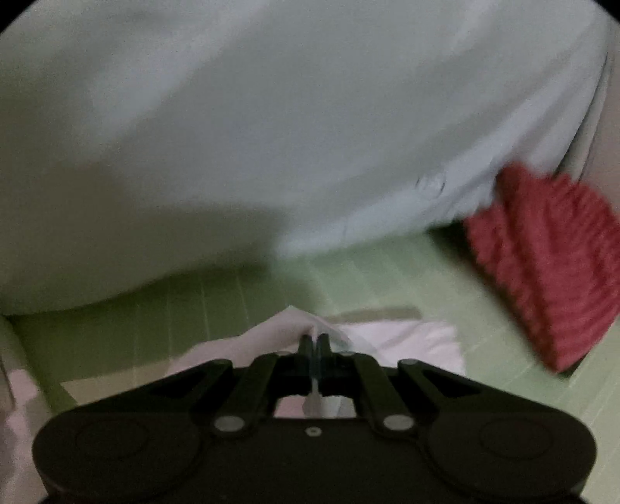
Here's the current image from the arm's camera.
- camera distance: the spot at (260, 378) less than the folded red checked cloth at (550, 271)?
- yep
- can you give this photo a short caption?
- gripper reaching for crumpled white material
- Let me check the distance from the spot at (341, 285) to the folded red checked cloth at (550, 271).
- approx. 20.0 centimetres
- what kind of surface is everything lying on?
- a green surface with pale lines
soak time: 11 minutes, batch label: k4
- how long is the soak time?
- the soak time is 11 minutes.
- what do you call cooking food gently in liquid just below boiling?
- simmering
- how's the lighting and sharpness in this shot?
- it's fairly dim and a bit soft, with shadows falling across the scene.
